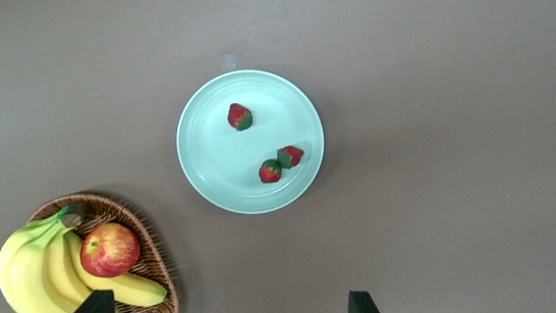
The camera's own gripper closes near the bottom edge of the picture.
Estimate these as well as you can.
Input: Tell me the along-axis distance from the gripper's tips to the strawberry at (271, 168). Tell me briefly.
Output: 0.367 m or so.
Input: In this picture, the pale mint-green plate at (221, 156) is left of the gripper or right? Tell me briefly.
Output: Left.
Input: From the camera, how far is the red apple? Tell me briefly.
Output: Looks like 0.528 m.
Input: For the strawberry at (271, 168), give the up-or-down offset from the gripper's boresight in the wrist image. Tell me briefly.
Output: 0.005 m up in the wrist view.
Input: What's the vertical misalignment between the gripper heading and the pale mint-green plate, seen in the wrist cam? Tell me briefly.
Output: Estimate: 0.019 m up.
Input: How far back from the lens is the pale mint-green plate? Tell me briefly.
Output: 0.556 m from the camera.
